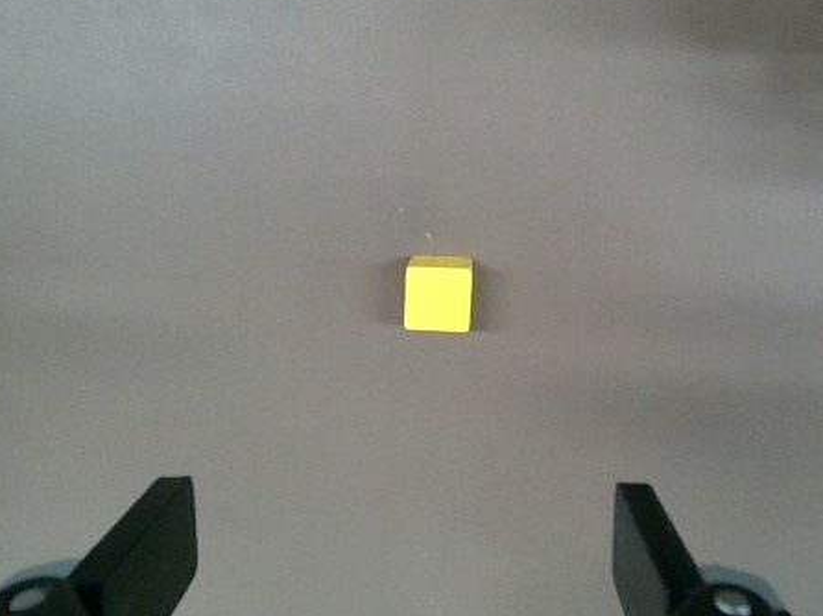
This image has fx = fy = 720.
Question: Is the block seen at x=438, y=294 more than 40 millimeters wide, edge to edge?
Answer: Yes.

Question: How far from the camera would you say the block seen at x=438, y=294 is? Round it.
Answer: Around 53 centimeters.

